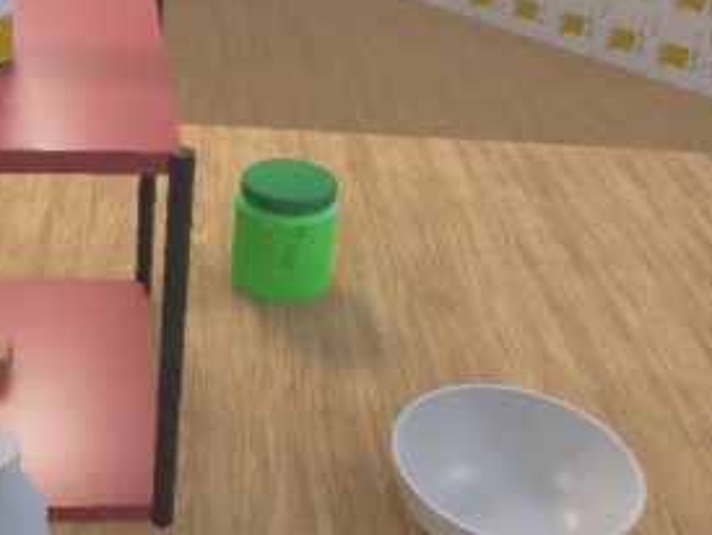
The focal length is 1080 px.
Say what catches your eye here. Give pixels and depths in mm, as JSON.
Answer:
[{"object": "bowl", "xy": [515, 479], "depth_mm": 721}]

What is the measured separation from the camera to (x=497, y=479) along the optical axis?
0.719m

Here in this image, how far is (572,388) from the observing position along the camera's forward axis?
2.722 ft

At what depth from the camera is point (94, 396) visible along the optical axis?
2.355ft

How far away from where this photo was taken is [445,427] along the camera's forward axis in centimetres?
71.9

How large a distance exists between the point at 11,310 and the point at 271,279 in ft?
0.673

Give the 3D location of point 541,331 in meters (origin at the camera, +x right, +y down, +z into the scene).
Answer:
(0.145, 0.051, 0.892)

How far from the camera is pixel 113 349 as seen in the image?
2.515 feet

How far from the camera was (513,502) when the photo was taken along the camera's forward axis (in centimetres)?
70.4

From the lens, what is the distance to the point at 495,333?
879 millimetres

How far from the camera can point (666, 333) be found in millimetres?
914

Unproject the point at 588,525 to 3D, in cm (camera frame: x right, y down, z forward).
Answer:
(13.9, 15.7, 68.1)
